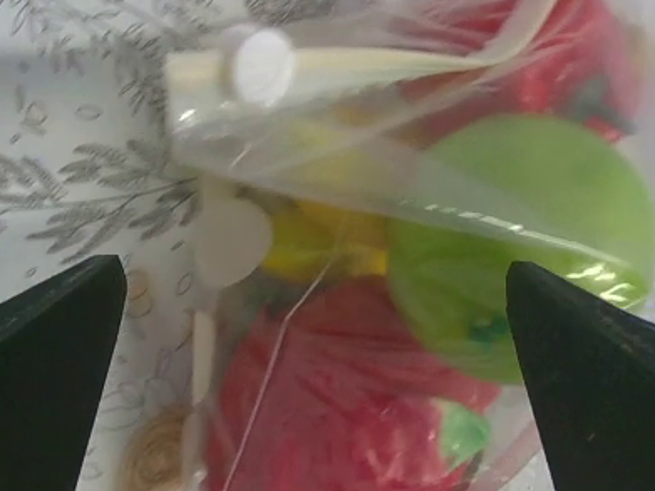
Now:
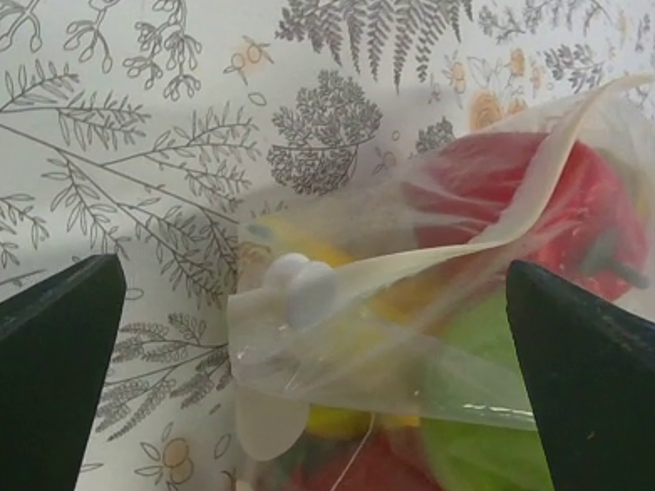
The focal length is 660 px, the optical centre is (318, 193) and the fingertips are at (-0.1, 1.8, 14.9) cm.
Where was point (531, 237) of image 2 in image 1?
[517, 66]
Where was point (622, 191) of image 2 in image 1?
[617, 40]
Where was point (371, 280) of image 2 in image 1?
[339, 80]
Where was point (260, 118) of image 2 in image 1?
out of view
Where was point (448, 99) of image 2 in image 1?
out of view
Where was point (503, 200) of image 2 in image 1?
[491, 30]
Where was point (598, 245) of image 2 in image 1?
[587, 93]
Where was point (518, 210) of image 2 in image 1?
[506, 38]
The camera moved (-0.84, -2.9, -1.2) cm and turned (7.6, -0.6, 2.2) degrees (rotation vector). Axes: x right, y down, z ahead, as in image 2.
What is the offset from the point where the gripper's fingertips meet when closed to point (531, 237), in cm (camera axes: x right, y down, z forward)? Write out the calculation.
In image 1: (517, 66)
Lens distortion: small
Without the rotation = (517, 66) rotated by (-7.6, 0.6, -2.2) degrees = (518, 147)
Parallax in y = 147 - 237 = -90 px
Pixels from centre = 147 - 193 = -46 px
Depth = (focal length · move down - pixels from centre · move ahead) / parallax = (660 · (-2.9) - (-46) · (-1.2)) / (-90) = (-1914 - 55.2) / (-90) = -1969.2 / (-90) = 21.9 cm
Right of the camera = (x - centre x) · depth / focal length = (531 - 318) · 21.9 / 660 = 7.1 cm
Down from the camera = (y - centre y) · depth / focal length = (237 - 193) · 21.9 / 660 = 1.5 cm
From the fingertips = (right, down, depth) - fingertips = (7.1, 1.5, 21.9) - (-0.1, 1.8, 14.9) = (7.2, -0.3, 7.0) cm
If I closed now, would that point be between the fingertips? no
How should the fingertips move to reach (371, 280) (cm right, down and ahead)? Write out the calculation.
In image 1: (339, 80)
Lens distortion: small
Without the rotation = (339, 80) rotated by (-7.6, 0.6, -2.2) degrees = (343, 168)
Parallax in y = 168 - 280 = -112 px
Pixels from centre = 168 - 193 = -25 px
Depth = (focal length · move down - pixels from centre · move ahead) / parallax = (660 · (-2.9) - (-25) · (-1.2)) / (-112) = (-1914 - 30) / (-112) = -1944 / (-112) = 17.4 cm
Right of the camera = (x - centre x) · depth / focal length = (371 - 318) · 17.4 / 660 = 1.4 cm
Down from the camera = (y - centre y) · depth / focal length = (280 - 193) · 17.4 / 660 = 2.3 cm
From the fingertips = (right, down, depth) - fingertips = (1.4, 2.3, 17.4) - (-0.1, 1.8, 14.9) = (1.5, 0.5, 2.5) cm
If I closed now, would that point be between the fingertips? no
